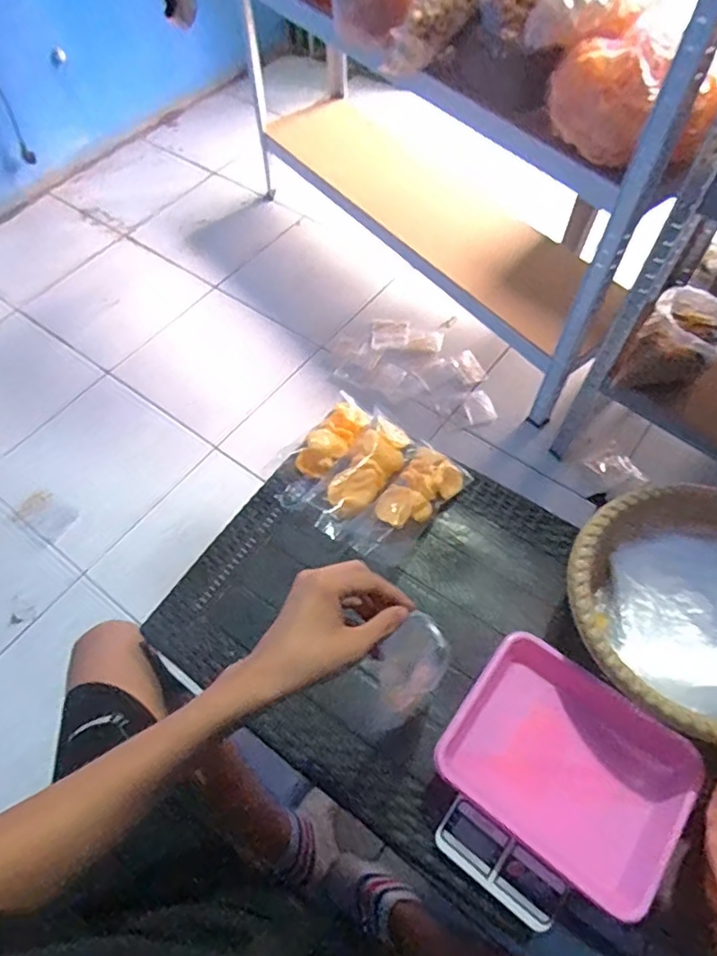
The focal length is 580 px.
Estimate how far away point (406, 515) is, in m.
0.77
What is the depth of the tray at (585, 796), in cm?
60.0
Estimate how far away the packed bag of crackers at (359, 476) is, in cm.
81.1
